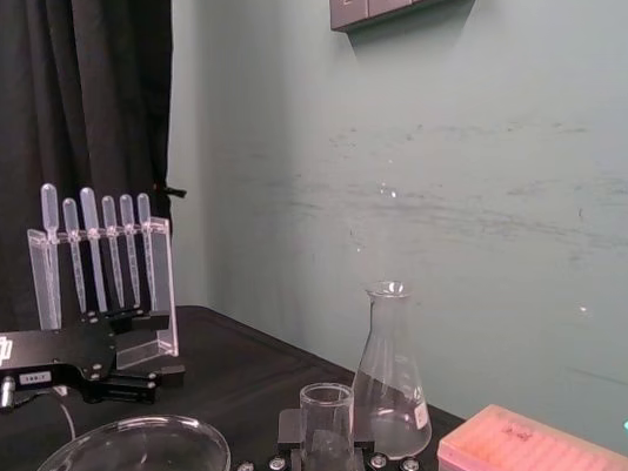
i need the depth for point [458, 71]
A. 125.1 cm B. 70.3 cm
B.
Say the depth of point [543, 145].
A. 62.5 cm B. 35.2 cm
A.
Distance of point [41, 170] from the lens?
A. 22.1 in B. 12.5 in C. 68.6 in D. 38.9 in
D.
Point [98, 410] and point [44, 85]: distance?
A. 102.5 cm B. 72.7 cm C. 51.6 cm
B.
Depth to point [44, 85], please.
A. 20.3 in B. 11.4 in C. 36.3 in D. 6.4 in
C.
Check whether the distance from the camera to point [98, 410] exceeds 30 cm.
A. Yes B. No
A.
